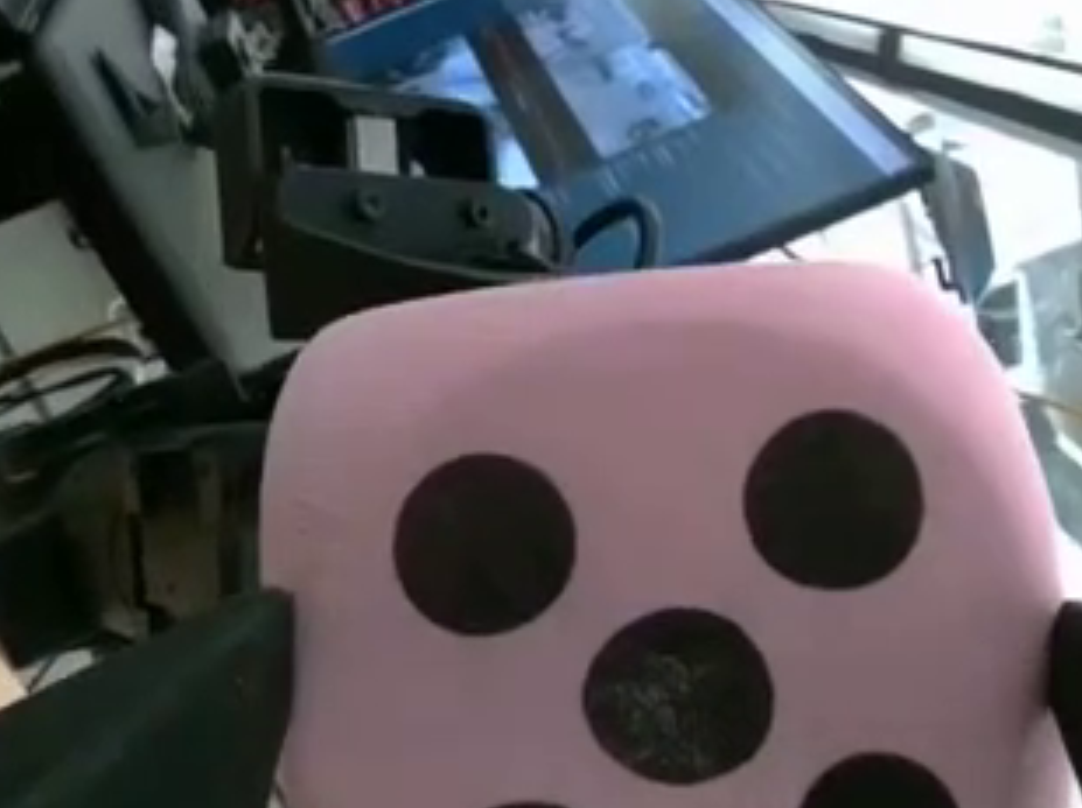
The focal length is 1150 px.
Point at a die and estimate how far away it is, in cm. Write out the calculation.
Location: (660, 522)
Opposite edges: (295, 704), (1042, 642)
Apparent span = sqrt((1042 - 295)**2 + (704 - 642)**2) = 750 px
Real span ~ 7.0 cm
Depth = focal length * real span / apparent span = 1150 * 7.0 / 750 = 10.7 cm
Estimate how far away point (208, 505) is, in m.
0.210
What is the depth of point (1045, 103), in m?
3.012
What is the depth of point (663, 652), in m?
0.107
